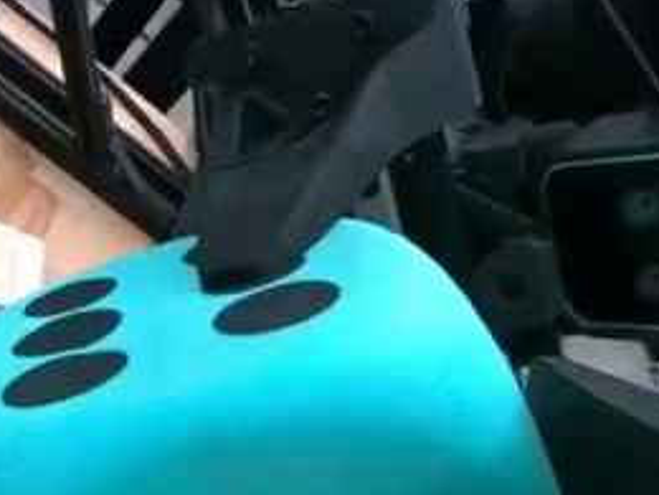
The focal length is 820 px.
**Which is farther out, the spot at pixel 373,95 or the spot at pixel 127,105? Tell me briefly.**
The spot at pixel 127,105, it's more distant.

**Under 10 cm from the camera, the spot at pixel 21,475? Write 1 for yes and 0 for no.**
1

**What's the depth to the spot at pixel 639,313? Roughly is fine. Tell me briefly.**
I'd say 22 cm.

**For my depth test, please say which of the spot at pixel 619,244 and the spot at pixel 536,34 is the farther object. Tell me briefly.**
That's the spot at pixel 536,34.

